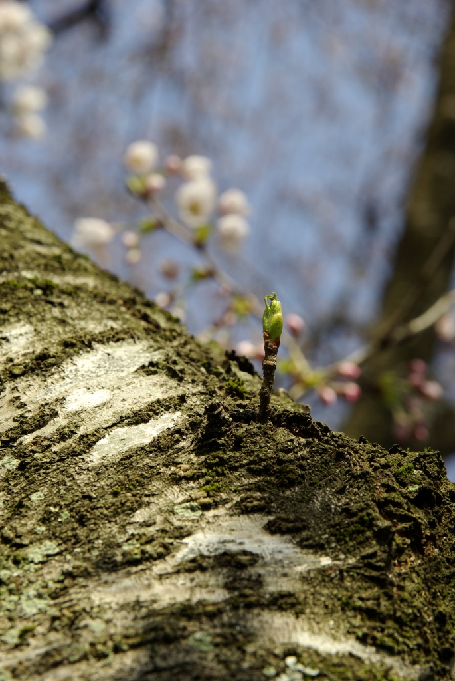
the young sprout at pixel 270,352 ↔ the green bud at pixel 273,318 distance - 0.8 centimeters.
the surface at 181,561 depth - 18.2 centimeters.
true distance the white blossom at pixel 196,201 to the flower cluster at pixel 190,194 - 0.6 centimeters.
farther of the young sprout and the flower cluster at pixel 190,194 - The flower cluster.
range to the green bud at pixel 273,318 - 20.6 centimeters.
